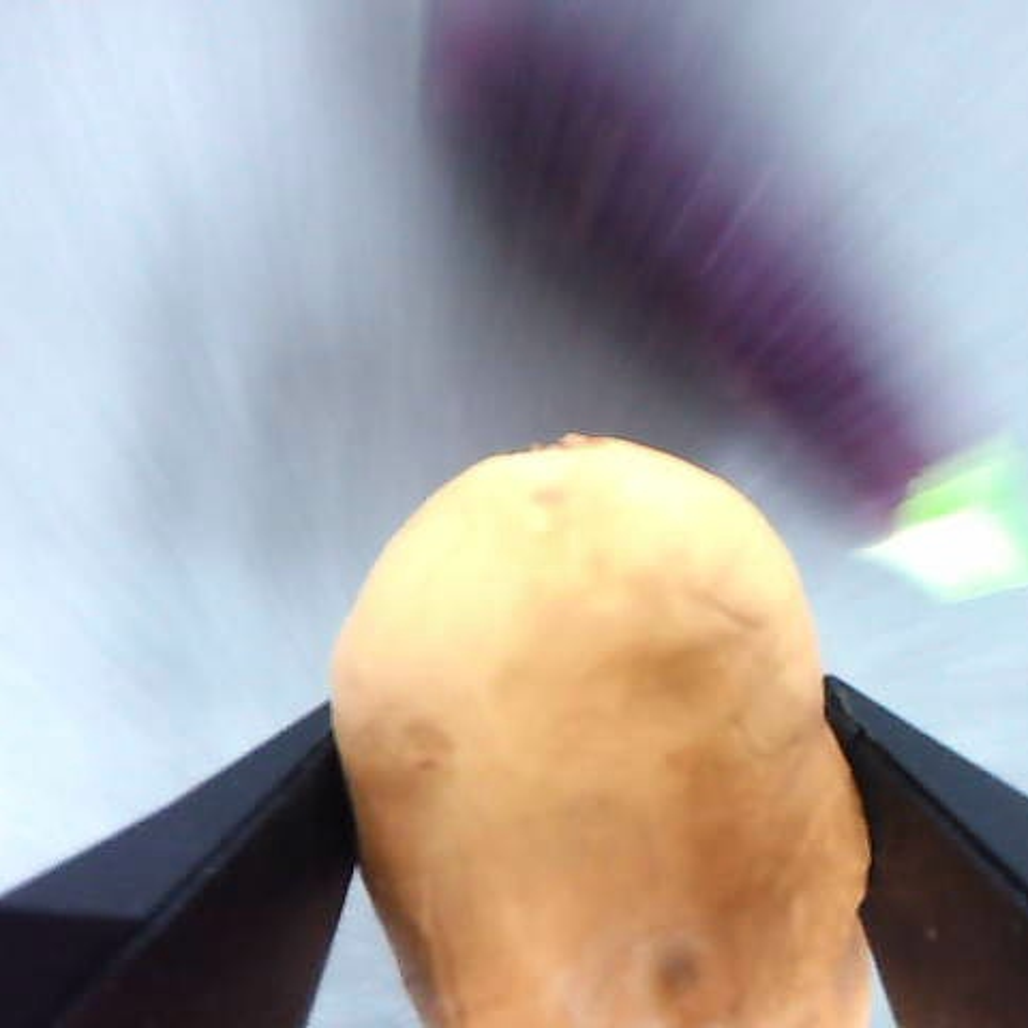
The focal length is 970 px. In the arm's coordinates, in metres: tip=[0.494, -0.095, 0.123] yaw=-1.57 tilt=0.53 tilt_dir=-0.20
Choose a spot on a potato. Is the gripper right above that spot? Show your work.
Potato: at (594, 729)
Spot straight below the gripper: (595, 712)
Error right in the picture ~ -0.005 m
Error up in the picture ~ -0.001 m
Picture right, in the arm's axes = (cos(yaw), sin(yaw)) = (cos(-1.57), sin(-1.57)) = (0.001, -1.000)
Picture up, in the arm's axes = (-sin(yaw), cos(yaw)) = (1.000, 0.001)
Move = error right * picture right + error up * picture up = -0.005 * (0.001, -1.000) + (-0.001) * (1.000, 0.001) = (-0.001, 0.005) m
Target = tip + move = (0.494, -0.095) + (-0.001, 0.005) = (0.493, -0.090) m
Length of the move = sqrt((-0.001)**2 + 0.005**2) = 0.005 m
Lined up (within 0.02 m)? 0.005 < 0.02, so yes
